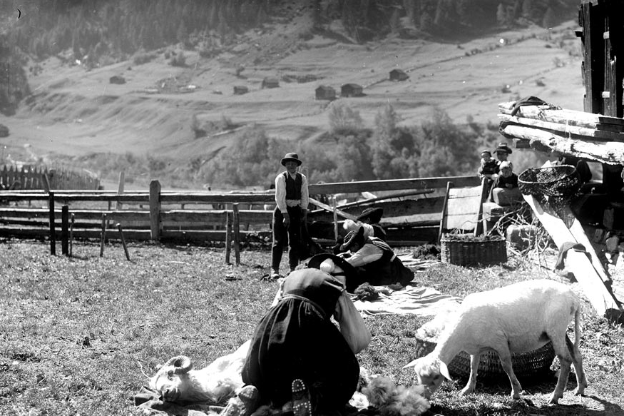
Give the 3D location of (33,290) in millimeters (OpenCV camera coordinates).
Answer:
(-4233, 1249, 9983)

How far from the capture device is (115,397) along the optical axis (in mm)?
5712

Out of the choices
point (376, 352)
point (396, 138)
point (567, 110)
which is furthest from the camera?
point (396, 138)

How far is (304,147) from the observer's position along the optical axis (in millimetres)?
58176

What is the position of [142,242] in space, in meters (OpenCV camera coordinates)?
(-4.32, 0.87, 16.69)

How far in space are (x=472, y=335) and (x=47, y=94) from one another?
73.5m

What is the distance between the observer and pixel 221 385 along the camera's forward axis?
566cm

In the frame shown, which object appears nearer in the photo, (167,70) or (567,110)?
(567,110)

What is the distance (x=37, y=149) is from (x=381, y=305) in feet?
200

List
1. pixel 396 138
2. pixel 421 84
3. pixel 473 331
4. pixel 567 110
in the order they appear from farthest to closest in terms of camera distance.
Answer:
pixel 421 84, pixel 396 138, pixel 567 110, pixel 473 331

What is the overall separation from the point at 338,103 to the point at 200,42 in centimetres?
1581

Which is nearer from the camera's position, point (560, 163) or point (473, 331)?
point (473, 331)

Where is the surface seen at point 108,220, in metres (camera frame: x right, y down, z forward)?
(-5.35, 0.32, 17.29)

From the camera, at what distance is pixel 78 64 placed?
72.6m

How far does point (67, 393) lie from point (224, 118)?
60.3 meters

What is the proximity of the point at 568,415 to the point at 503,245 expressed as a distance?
6.53 m

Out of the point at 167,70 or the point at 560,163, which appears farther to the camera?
the point at 167,70

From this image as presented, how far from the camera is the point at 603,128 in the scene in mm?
9199

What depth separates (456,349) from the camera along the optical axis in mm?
5660

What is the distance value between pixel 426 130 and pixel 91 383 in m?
55.1

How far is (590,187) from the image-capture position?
11.4 metres

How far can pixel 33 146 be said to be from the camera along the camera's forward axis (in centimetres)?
6340

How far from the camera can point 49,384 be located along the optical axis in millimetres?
5933
